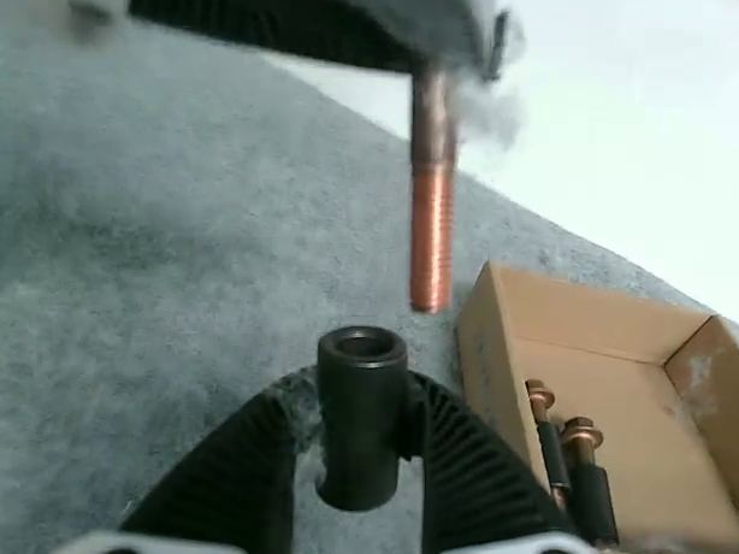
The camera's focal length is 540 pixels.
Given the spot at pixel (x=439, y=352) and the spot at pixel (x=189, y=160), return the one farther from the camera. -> spot at pixel (x=189, y=160)
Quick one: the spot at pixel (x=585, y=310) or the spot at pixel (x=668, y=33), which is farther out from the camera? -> spot at pixel (x=668, y=33)
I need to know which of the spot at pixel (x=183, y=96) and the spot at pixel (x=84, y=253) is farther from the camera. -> spot at pixel (x=183, y=96)
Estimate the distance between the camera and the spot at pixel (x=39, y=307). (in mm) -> 257
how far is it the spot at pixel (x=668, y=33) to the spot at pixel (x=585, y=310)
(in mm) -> 217
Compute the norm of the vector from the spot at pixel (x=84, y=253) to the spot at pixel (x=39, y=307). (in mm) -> 44
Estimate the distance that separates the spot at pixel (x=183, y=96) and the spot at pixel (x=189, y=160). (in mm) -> 108
